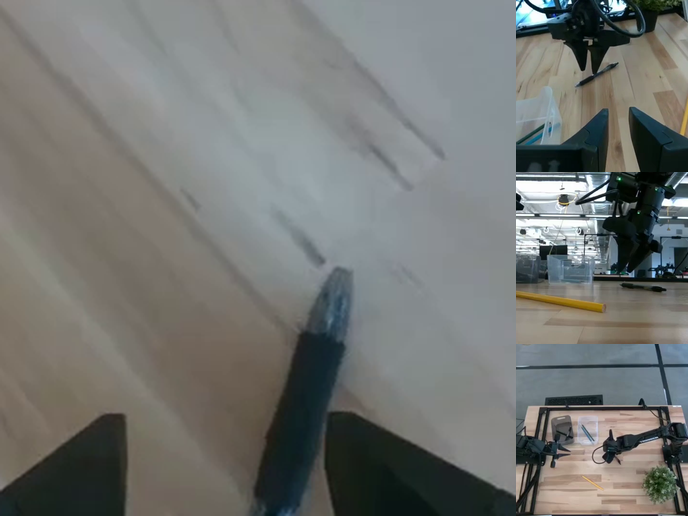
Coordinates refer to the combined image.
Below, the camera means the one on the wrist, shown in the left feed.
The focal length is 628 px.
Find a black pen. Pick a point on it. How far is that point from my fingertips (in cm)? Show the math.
Where the fingertips would meet: at (227, 434), depth ~ 10.9 cm
Black pen: at (290, 435), depth ~ 14.2 cm
Ahead = object depth - fingertip depth = 14.2 - 10.9 = 3.3 cm
Right of the fingertips ~ 1.7 cm
Down from the fingertips ~ 0.6 cm
Straight-line distance = sqrt(ahead**2 + right**2 + down**2) = sqrt(3.3**2 + 1.7**2 + 0.6**2) = 3.8 cm
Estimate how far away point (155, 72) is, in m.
0.15
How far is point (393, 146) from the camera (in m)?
0.14
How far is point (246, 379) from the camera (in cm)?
14.8
